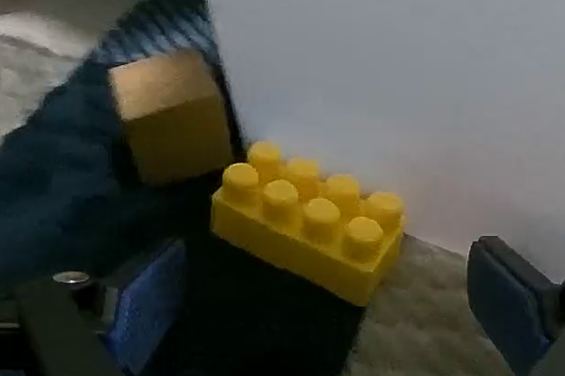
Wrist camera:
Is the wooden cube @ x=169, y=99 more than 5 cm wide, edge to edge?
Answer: No.
